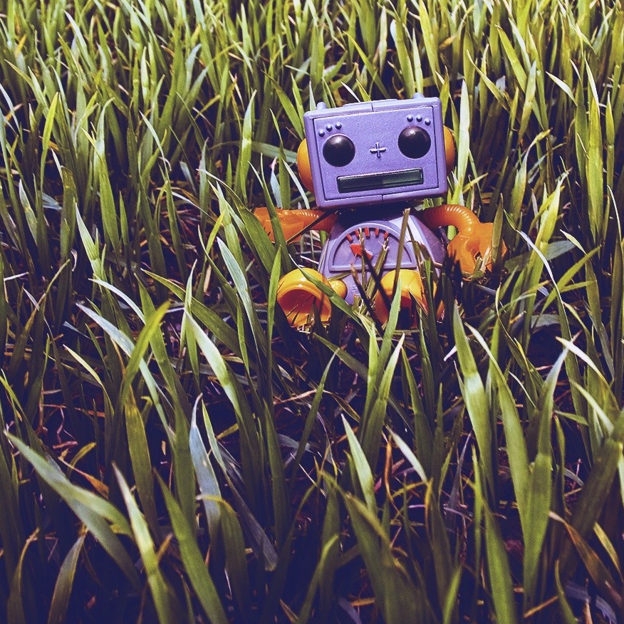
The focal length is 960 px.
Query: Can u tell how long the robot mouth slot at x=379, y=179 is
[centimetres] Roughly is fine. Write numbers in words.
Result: Six centimetres
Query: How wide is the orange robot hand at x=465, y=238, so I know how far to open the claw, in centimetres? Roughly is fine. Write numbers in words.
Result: Three centimetres
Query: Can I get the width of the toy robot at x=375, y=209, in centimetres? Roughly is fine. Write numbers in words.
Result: Sixteen centimetres
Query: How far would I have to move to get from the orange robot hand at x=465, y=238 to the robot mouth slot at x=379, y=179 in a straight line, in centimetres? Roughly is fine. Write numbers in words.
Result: Seven centimetres
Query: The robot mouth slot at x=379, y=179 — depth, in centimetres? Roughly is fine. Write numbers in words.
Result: Sixty-five centimetres
